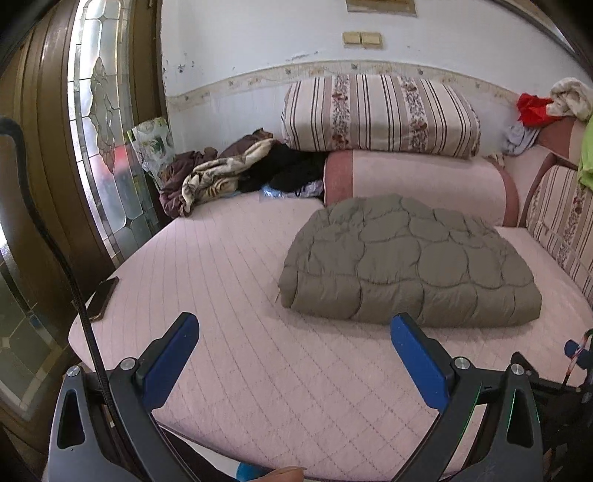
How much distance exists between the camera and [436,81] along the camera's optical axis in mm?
643

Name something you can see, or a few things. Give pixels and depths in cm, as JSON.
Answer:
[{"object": "phone", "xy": [102, 297], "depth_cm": 40.0}, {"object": "pink bolster", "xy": [419, 178], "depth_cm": 66.3}, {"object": "pink quilted bed", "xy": [230, 297], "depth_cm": 42.1}, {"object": "grey-brown quilted padded garment", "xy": [408, 260], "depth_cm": 32.1}]

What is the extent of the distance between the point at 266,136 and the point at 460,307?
92.6 centimetres

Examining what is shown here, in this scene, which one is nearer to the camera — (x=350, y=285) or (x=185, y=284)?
(x=350, y=285)

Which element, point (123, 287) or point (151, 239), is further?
point (151, 239)

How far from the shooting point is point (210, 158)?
999 millimetres

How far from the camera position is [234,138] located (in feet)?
3.40

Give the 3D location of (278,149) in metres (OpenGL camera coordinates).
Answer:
(-0.069, 0.405, -0.873)

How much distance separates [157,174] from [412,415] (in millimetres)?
1223

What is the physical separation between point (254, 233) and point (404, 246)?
41.6cm

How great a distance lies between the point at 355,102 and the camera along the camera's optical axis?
678mm

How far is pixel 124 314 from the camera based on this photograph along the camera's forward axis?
37.4cm

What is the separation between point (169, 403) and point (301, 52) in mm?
1222

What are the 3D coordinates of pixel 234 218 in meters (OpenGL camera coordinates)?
(-0.198, 0.096, -0.724)

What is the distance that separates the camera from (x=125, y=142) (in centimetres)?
76.2

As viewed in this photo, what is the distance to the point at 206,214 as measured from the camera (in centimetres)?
77.4

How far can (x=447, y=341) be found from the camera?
0.948 ft

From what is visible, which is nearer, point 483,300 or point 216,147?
point 483,300
